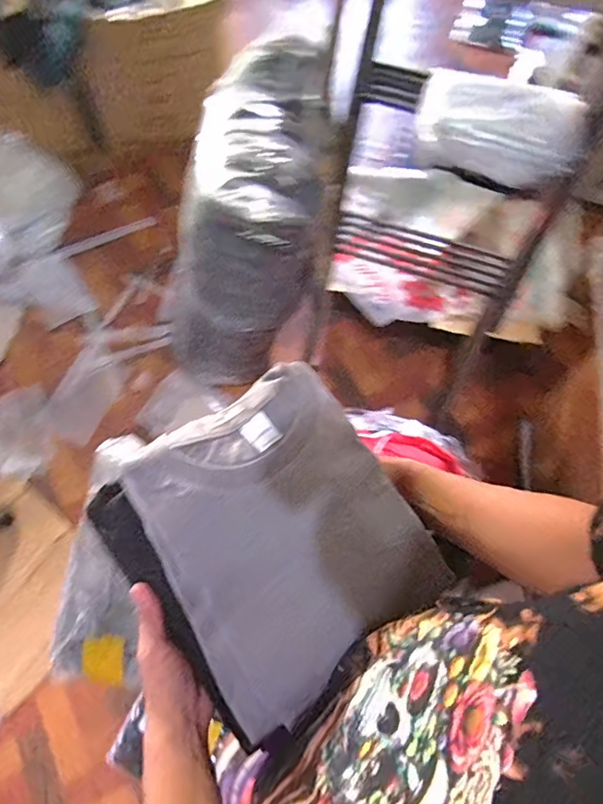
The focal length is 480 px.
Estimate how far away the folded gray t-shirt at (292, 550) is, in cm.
44.2
